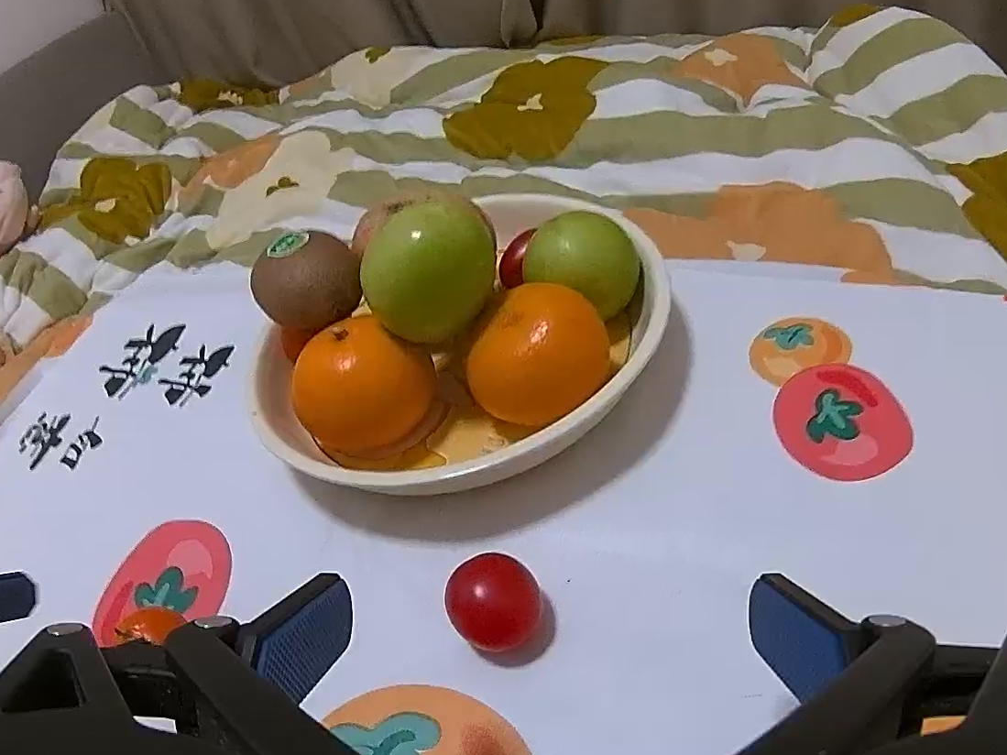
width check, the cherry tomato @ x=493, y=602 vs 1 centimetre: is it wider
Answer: Yes.
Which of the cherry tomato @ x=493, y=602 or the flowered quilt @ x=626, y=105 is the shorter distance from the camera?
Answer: The cherry tomato.
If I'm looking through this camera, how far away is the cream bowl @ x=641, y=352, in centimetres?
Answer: 26.0 centimetres.
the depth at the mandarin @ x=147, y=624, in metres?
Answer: 0.221 metres.
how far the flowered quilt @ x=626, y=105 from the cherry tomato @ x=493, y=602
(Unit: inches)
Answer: 29.8 inches.
